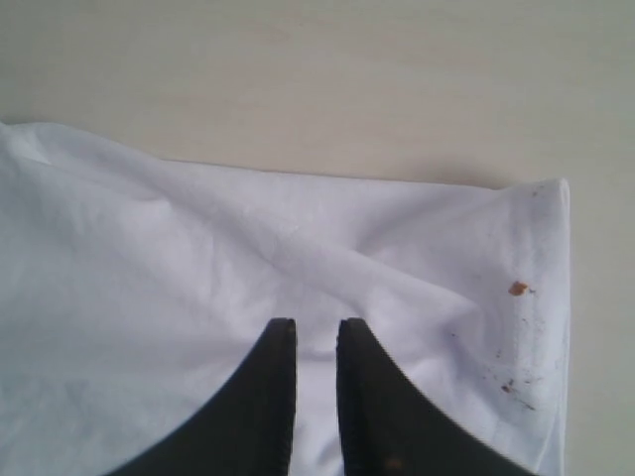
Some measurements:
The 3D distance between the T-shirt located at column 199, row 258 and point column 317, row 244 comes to 6.7 centimeters.
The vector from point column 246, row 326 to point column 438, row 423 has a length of 19.8 centimeters.
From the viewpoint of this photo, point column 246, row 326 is 26.2 centimeters away.
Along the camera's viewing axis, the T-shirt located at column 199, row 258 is 27.4 centimeters out.
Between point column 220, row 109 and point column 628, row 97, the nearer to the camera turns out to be point column 628, row 97.
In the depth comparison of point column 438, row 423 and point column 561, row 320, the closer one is point column 438, row 423.
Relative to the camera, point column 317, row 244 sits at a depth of 26.3 centimeters.
